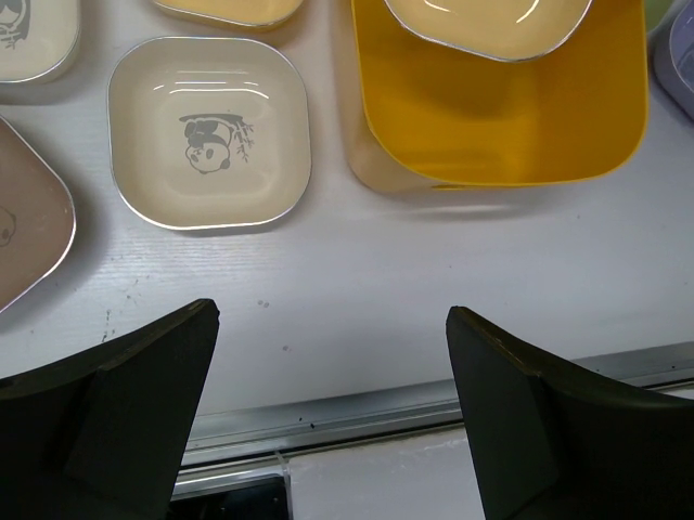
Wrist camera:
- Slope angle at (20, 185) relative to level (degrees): 2
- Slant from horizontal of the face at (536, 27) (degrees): 45
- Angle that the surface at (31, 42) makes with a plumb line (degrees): 89
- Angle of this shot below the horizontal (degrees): 78
